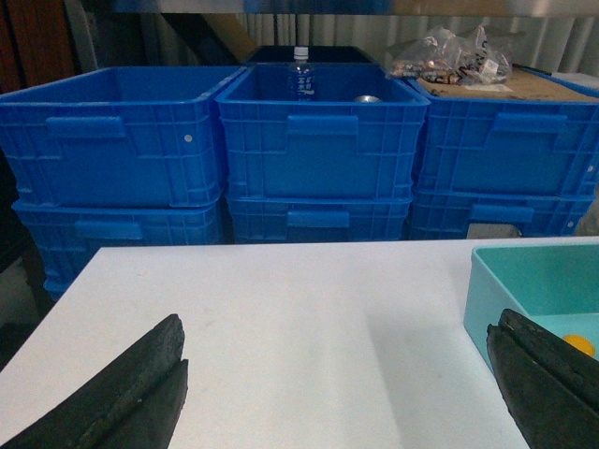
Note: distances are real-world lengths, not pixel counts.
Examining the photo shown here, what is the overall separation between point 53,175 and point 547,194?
0.80 m

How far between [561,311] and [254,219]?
456 mm

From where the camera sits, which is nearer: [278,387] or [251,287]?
[278,387]

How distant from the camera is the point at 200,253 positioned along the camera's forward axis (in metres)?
0.57

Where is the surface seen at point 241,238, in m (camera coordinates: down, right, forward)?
(0.006, -0.115, 0.668)

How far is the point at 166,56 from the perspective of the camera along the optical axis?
116.9cm

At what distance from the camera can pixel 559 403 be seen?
80 mm

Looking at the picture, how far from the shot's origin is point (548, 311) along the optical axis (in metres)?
0.45

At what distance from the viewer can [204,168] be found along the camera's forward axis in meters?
0.56

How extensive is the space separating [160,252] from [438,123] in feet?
1.57

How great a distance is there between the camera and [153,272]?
534 mm

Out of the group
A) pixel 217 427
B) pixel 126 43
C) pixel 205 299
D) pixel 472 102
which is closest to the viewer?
pixel 217 427

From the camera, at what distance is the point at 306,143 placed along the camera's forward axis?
0.57 m

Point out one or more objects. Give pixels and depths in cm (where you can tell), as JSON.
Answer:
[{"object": "blue box", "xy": [524, 281], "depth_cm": 42.8}, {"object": "white table", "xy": [281, 309], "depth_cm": 47.1}, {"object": "shelf", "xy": [392, 7]}]

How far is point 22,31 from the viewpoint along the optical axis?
28.93 inches

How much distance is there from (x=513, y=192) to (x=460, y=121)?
0.17 m

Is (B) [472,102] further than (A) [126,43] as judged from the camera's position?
No

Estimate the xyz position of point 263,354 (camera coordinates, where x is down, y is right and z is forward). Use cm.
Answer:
(12.9, -4.7, 40.6)
